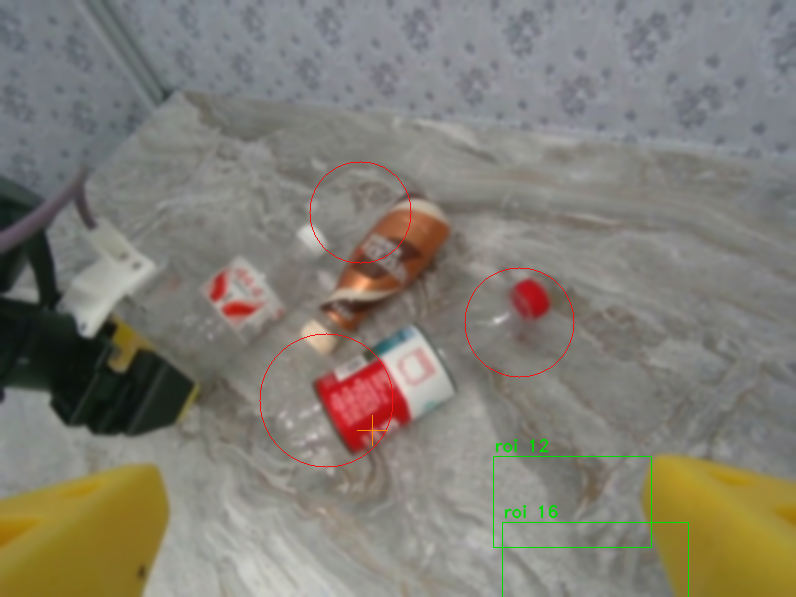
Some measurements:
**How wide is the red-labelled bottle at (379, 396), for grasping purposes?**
~6.1cm

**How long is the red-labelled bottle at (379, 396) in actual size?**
~22.5cm

